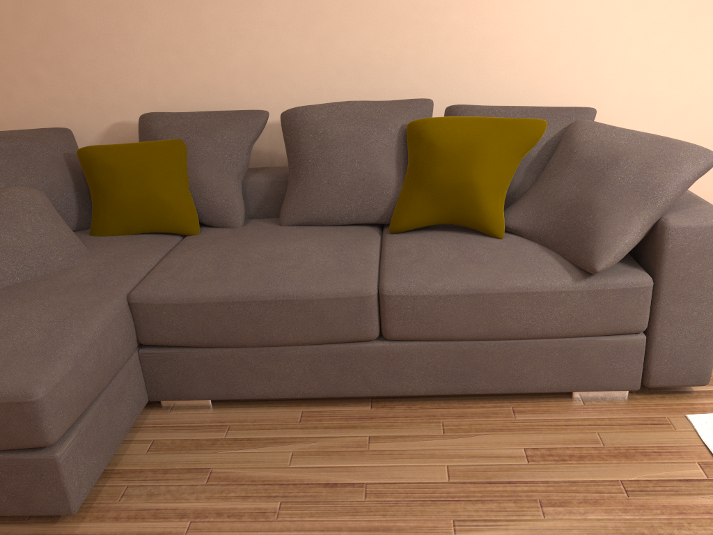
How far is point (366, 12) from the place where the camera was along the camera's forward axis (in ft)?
10.9

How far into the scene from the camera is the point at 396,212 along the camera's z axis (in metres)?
2.87

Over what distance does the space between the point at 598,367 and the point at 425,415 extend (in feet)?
2.31

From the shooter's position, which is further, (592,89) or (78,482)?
(592,89)

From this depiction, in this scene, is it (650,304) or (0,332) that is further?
(650,304)

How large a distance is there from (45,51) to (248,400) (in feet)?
7.78

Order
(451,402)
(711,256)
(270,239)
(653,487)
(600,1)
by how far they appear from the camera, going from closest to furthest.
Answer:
(653,487)
(711,256)
(451,402)
(270,239)
(600,1)

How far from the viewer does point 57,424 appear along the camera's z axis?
1.94 m

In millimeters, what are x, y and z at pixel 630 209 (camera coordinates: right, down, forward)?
(1002, -213, 2258)

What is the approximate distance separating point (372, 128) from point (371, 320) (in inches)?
40.7

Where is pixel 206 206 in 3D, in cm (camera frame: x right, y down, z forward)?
(-76, -31, 313)

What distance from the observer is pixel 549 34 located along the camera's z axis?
331 cm

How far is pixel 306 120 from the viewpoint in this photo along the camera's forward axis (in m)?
3.03

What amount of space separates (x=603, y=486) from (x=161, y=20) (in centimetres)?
313

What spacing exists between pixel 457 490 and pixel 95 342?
1.36 metres

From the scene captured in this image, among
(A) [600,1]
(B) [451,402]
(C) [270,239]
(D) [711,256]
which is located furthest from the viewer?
(A) [600,1]

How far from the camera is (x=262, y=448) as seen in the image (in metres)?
2.36

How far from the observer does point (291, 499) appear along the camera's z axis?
2.10 metres

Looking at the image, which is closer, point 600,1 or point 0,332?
point 0,332

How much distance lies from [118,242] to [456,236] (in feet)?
5.23

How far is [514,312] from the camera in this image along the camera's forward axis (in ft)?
7.68

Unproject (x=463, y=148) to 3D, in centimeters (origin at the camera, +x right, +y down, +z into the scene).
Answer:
(46, -52, 268)

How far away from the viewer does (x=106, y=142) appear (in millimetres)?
3686
